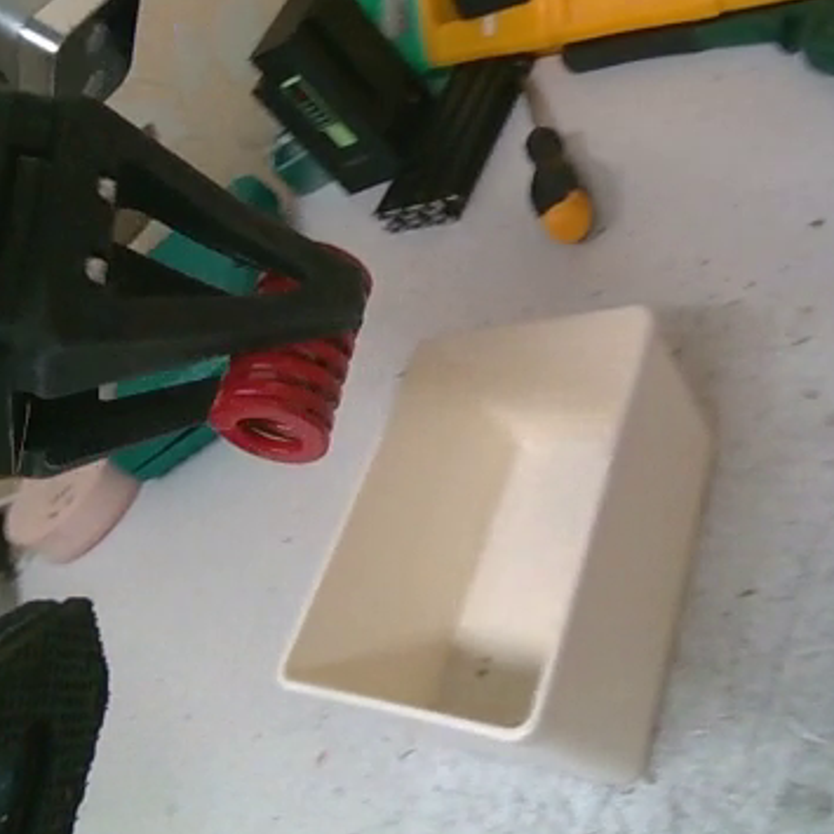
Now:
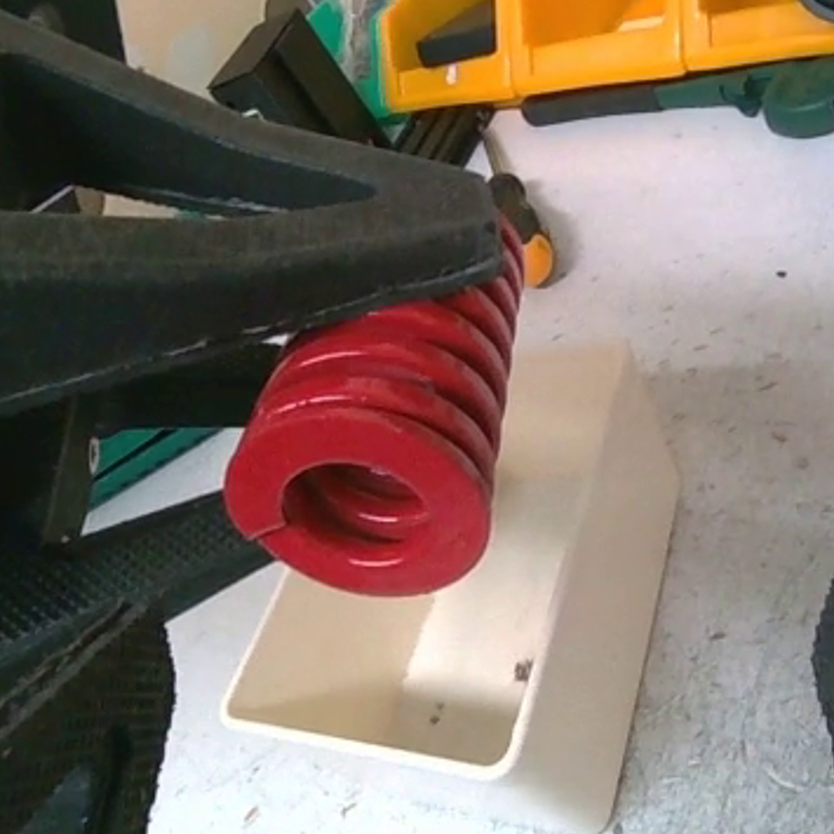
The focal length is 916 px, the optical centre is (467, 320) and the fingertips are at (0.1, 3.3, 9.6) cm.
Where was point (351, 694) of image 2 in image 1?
[403, 649]
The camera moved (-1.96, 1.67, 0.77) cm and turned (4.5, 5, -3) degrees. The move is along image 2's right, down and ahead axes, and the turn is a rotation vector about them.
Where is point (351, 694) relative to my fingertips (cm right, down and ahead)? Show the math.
Match in image 1: (403, 649)
Lens distortion: small
With the camera's turn undone = (403, 649) rotated by (-4.5, -5, 3) degrees = (299, 731)
Disparity in x = 299 − 351 = -52 px
Pixels from centre = 299 − 467 = -168 px
Depth = (focal length × move right − pixels from centre × move ahead) ÷ disparity = (916 × (-1.96) − (-168) × 0.77) ÷ (-52) = (-1795.36 − (-129.36)) ÷ (-52) = -1666 ÷ (-52) = 32.0 cm
Right of the camera = (x − centre x) × depth ÷ focal length = (351 − 467) × 32.0 ÷ 916 = -4.1 cm
Down from the camera = (y − centre y) × depth ÷ focal length = (694 − 320) × 32.0 ÷ 916 = 13.1 cm
Offset = (right, down, depth) − fingertips = (-4.1, 13.1, 32.0) − (0.1, 3.3, 9.6) = (-4.2, 9.8, 22.4) cm
Between the fingers? no
